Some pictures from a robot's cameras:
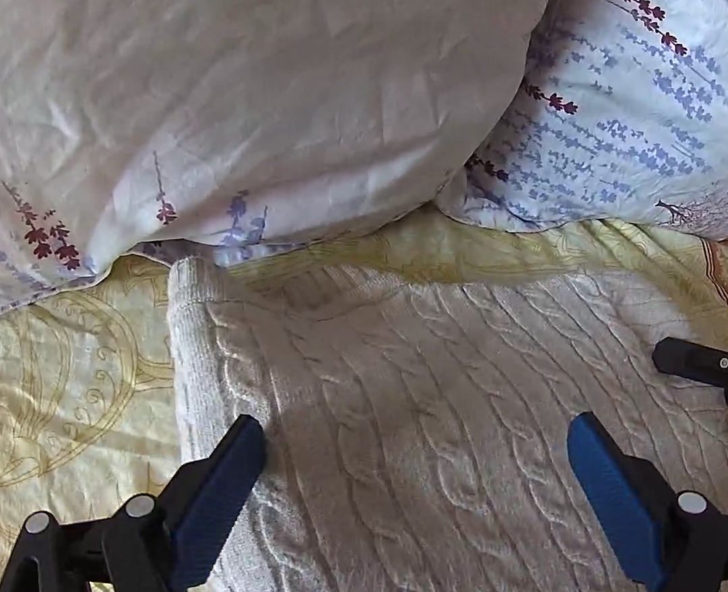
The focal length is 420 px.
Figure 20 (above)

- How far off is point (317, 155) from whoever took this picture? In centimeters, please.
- Approximately 15.4cm
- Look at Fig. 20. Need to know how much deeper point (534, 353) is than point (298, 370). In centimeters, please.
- Approximately 2.9cm
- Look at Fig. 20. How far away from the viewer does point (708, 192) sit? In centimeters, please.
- Approximately 24.6cm
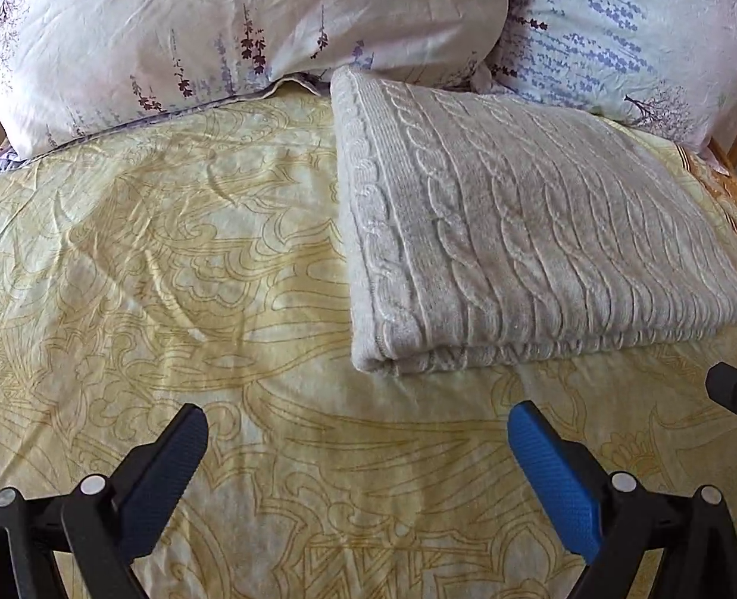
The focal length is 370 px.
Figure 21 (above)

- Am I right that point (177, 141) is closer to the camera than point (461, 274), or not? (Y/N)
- N
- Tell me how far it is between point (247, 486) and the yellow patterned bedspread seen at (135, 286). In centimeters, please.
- Approximately 10.8cm
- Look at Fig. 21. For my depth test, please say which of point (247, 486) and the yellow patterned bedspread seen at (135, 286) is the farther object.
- The yellow patterned bedspread seen at (135, 286)
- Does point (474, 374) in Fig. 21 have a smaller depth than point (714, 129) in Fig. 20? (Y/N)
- Y
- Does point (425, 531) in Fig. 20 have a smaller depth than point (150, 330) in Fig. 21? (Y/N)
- Y
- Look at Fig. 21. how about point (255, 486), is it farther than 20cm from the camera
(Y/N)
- N
